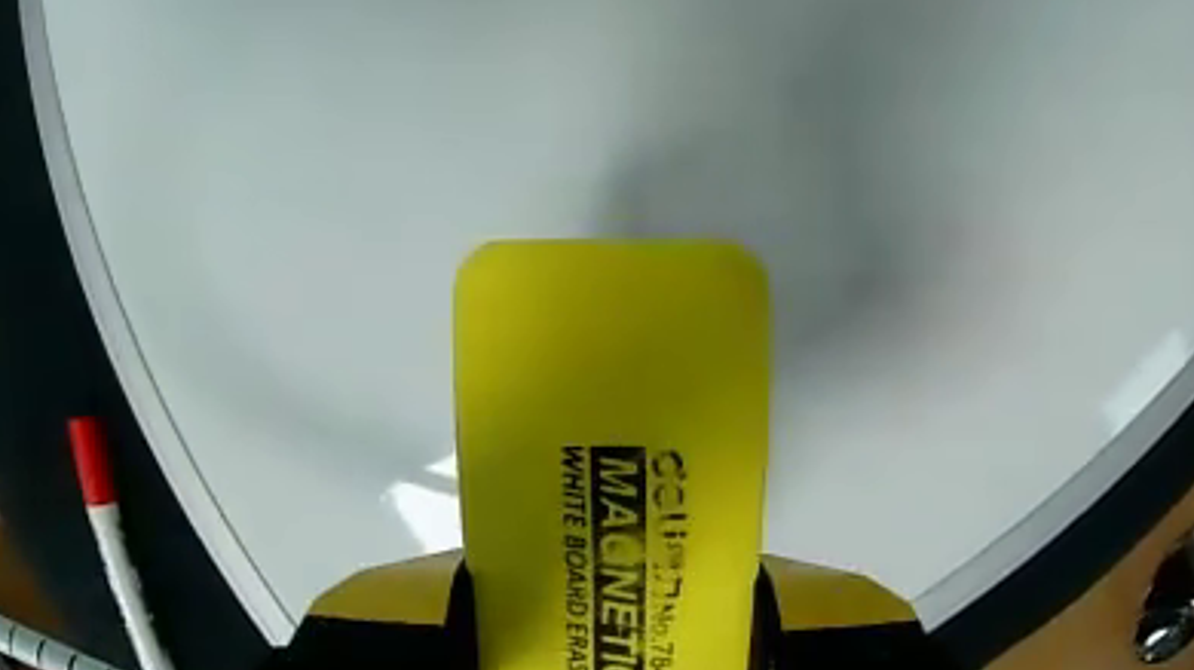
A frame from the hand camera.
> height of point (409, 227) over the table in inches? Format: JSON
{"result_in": 0.0}
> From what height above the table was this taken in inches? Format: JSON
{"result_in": 7.4}
